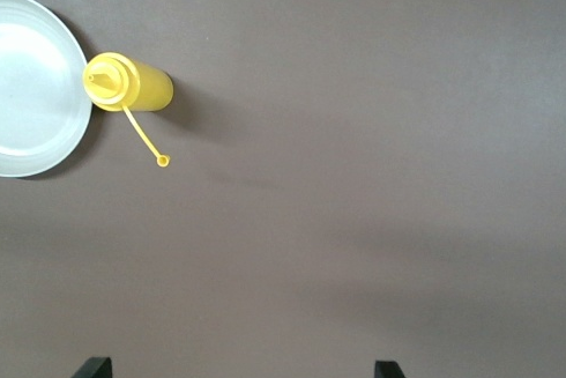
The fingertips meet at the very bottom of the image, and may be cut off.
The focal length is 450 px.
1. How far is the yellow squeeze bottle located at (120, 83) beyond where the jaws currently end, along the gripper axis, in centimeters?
21.9 cm
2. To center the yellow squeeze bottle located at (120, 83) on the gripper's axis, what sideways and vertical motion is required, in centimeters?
11.5 cm left; 13.7 cm up
